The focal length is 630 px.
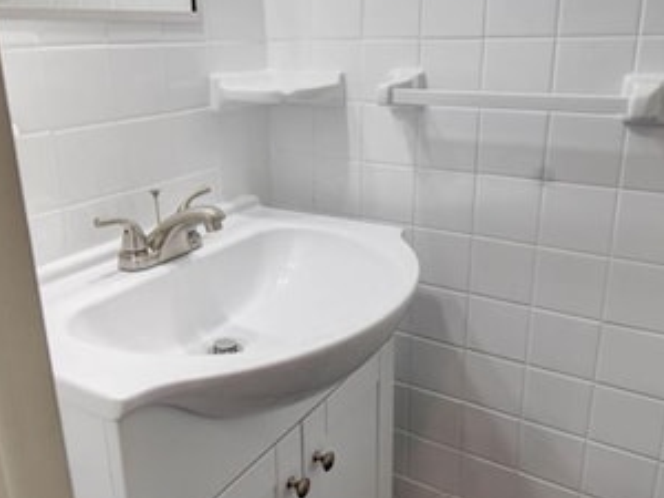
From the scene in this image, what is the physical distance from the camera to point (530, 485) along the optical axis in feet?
4.14

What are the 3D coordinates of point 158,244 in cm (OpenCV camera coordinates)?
(-29, -1, 104)

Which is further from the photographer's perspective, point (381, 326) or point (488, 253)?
point (488, 253)

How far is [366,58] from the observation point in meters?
1.19

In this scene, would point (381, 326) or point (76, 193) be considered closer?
point (381, 326)

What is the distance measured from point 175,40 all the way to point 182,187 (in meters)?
0.27

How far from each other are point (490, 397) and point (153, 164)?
0.78m

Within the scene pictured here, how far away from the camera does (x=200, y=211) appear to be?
41.2 inches

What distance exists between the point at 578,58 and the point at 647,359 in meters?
0.51

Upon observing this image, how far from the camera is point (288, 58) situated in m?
1.28

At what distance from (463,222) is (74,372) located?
739 mm

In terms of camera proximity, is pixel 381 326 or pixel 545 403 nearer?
pixel 381 326

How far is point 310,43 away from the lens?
124 centimetres

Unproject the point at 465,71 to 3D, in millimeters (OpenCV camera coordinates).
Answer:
(234, -311, 1102)

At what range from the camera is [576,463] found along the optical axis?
47.3 inches

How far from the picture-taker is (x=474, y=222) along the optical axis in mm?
1166

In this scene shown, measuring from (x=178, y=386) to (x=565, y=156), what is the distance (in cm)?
73

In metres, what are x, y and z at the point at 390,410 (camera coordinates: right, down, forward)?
(0.11, 0.31, 1.24)

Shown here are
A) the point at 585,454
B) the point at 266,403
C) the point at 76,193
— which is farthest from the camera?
the point at 585,454

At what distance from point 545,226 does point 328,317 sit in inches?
16.0

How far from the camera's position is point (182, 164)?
1.19 meters

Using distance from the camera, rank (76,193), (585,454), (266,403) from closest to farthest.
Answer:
1. (266,403)
2. (76,193)
3. (585,454)

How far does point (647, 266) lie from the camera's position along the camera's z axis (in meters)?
1.04
